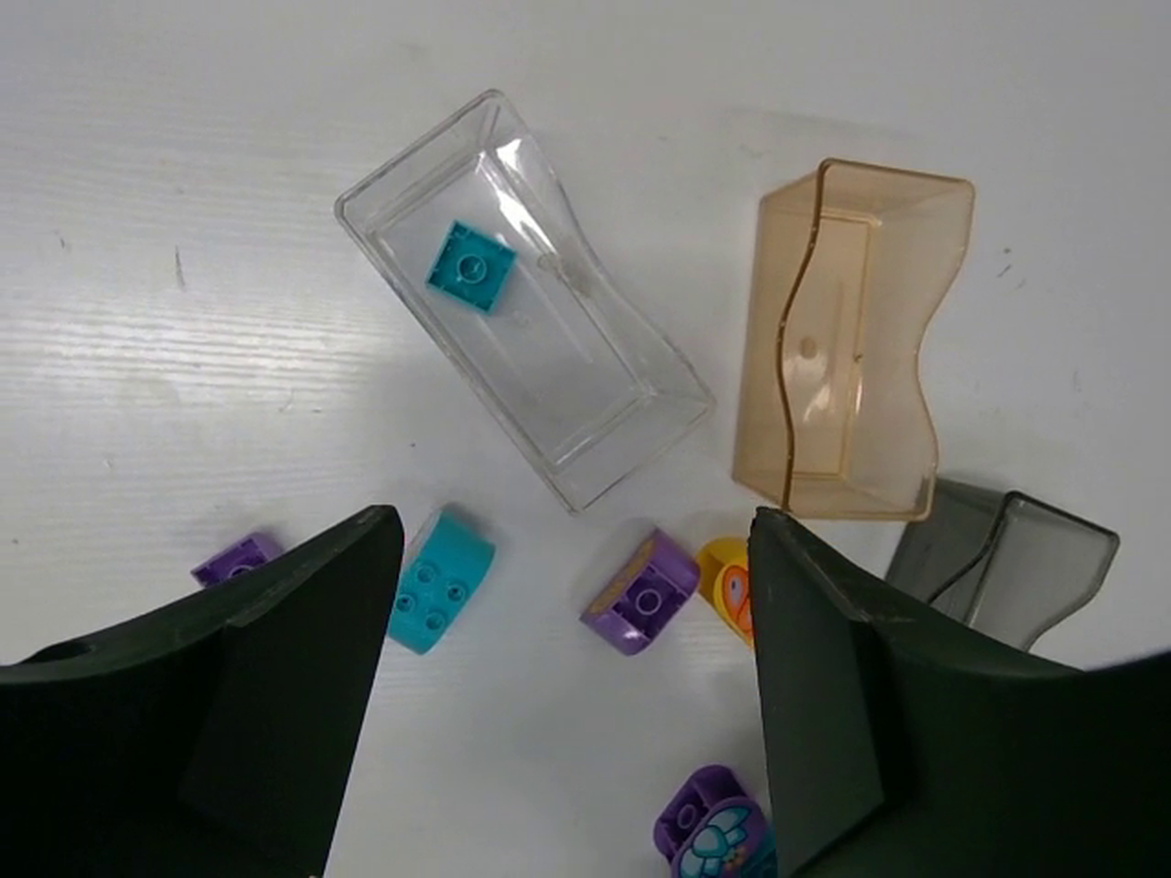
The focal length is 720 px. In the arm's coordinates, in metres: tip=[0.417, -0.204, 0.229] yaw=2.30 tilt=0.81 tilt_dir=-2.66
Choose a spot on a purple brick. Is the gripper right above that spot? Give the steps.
Purple brick: pixel (632, 611)
Where the gripper would land: (465, 436)
Error right in the image ~ 0.082 m
Error up in the image ~ -0.090 m
Image right, in the arm's axes = (cos(yaw), sin(yaw)) = (cos(2.30), sin(2.30)) = (-0.666, 0.746)
Image up, in the arm's axes = (-sin(yaw), cos(yaw)) = (-0.746, -0.666)
Move = error right * image right + error up * image up = 0.082 * (-0.666, 0.746) + (-0.090) * (-0.746, -0.666) = (0.013, 0.121) m
New position = tip + move = (0.417, -0.204) + (0.013, 0.121) = (0.430, -0.083) m
Distance to move = sqrt(0.013**2 + 0.121**2) = 0.122 m
Lined up (within 0.02 m)? 0.122 >= 0.02, so no
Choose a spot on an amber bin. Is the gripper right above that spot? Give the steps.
Amber bin: pixel (860, 242)
Where the gripper would land: (465, 436)
Error right in the image ~ 0.211 m
Error up in the image ~ 0.103 m
Image right, in the arm's axes = (cos(yaw), sin(yaw)) = (cos(2.30), sin(2.30)) = (-0.666, 0.746)
Image up, in the arm's axes = (-sin(yaw), cos(yaw)) = (-0.746, -0.666)
Move = error right * image right + error up * image up = 0.211 * (-0.666, 0.746) + 0.103 * (-0.746, -0.666) = (-0.217, 0.089) m
New position = tip + move = (0.417, -0.204) + (-0.217, 0.089) = (0.200, -0.115) m
Distance to move = sqrt((-0.217)**2 + 0.089**2) = 0.235 m
Lined up (within 0.02 m)? 0.235 >= 0.02, so no
